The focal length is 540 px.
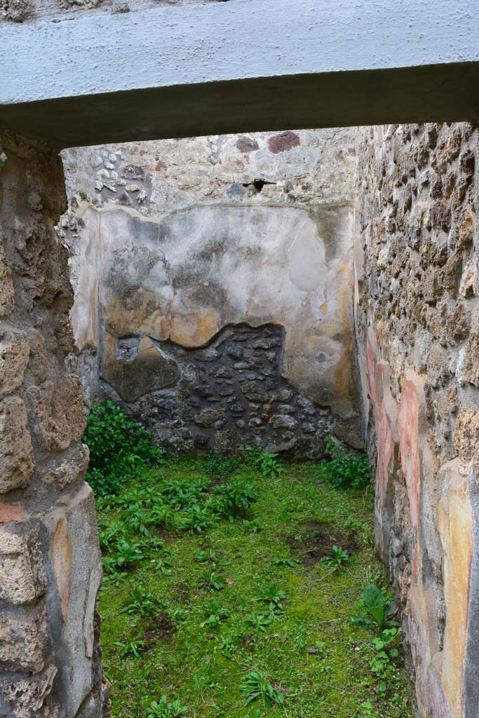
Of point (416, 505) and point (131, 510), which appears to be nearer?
point (416, 505)

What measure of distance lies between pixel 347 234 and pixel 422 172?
2741 mm

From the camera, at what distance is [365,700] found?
7.34ft

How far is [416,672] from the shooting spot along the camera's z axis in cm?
215

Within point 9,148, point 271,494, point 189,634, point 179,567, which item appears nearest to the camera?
point 9,148

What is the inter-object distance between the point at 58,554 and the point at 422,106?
1392 millimetres

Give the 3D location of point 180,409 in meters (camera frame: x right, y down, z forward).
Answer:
(-0.54, 0.46, 5.00)

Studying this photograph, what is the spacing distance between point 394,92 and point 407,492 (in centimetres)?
178

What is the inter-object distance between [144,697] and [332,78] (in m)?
2.41

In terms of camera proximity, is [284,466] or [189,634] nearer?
[189,634]

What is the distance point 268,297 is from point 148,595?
270 centimetres

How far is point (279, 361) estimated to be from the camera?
15.9 ft

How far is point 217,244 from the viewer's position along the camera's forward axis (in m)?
4.80

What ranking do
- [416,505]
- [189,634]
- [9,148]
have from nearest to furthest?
[9,148] → [416,505] → [189,634]

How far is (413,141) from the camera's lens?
204 cm

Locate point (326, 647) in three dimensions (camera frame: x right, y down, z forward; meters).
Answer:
(0.41, 1.37, 2.57)

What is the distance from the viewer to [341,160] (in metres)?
4.53

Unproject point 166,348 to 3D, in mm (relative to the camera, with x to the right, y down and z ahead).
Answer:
(-668, -93, 4969)

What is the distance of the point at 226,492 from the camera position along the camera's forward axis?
13.4 feet

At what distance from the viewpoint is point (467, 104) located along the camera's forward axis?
3.69ft

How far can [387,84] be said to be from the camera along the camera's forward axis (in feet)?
3.36

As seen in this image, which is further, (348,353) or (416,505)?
(348,353)

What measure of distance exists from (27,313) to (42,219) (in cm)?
26
